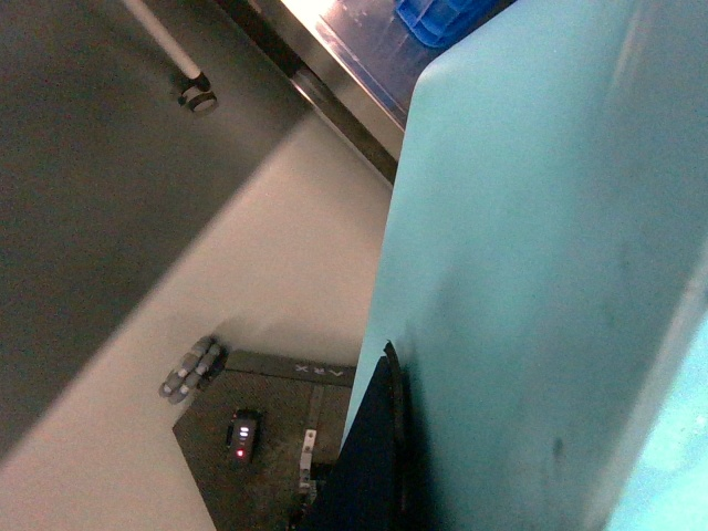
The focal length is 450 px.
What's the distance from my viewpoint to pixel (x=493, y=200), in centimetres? 8.3 centimetres
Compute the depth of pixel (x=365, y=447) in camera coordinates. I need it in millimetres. 73 millimetres
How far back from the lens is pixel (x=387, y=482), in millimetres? 70 millimetres
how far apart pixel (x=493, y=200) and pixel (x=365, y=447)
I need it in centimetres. 4.9 centimetres
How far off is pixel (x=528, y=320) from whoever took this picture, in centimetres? 6.7 centimetres
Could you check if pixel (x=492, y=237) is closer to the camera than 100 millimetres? yep
